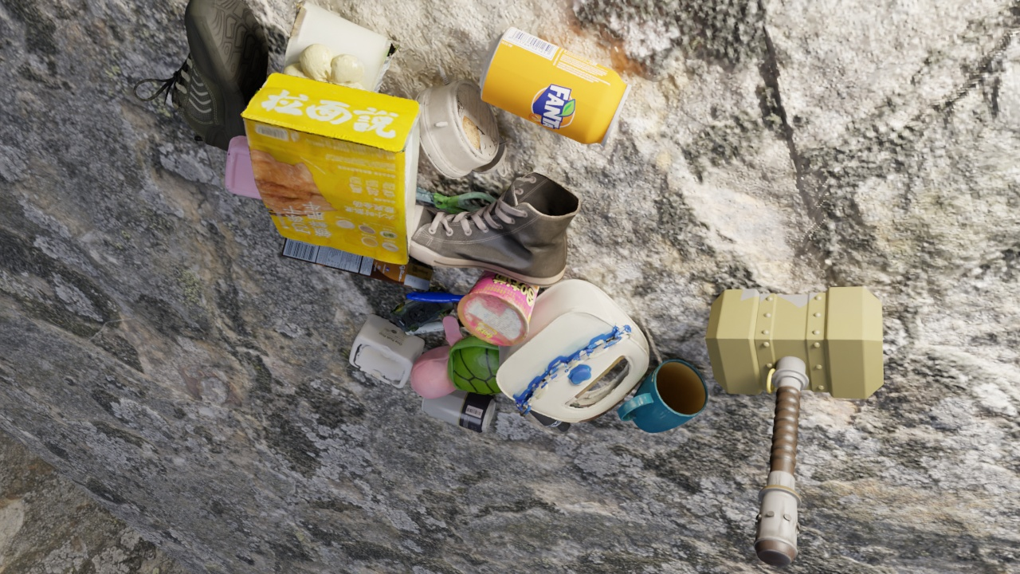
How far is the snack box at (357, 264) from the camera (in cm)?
103.9
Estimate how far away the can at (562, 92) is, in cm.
75.0
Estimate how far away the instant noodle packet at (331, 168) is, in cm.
80.2
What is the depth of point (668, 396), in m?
0.991
